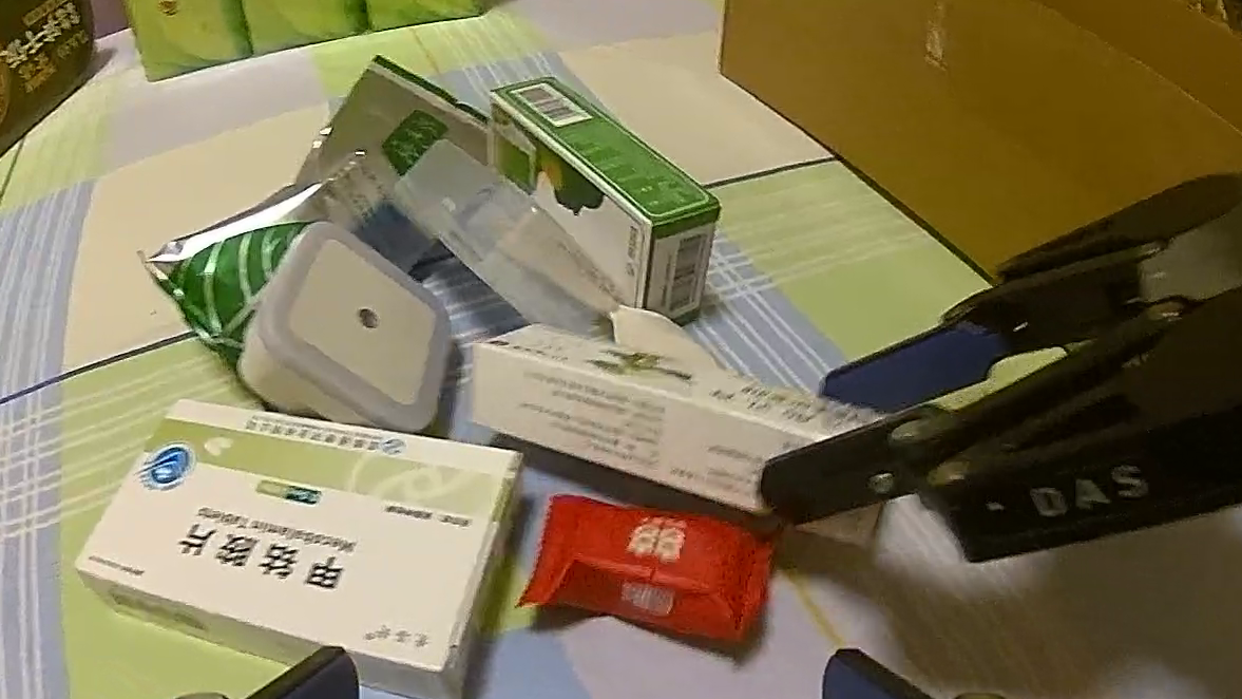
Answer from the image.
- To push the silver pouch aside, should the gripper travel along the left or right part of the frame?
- Left
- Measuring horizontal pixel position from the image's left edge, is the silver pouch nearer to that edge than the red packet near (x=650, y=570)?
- Yes
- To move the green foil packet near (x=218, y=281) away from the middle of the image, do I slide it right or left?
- Left
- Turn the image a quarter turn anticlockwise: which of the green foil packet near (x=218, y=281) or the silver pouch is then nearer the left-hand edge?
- The silver pouch
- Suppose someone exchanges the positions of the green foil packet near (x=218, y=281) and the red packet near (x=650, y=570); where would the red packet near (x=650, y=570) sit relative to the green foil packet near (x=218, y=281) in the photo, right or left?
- Left
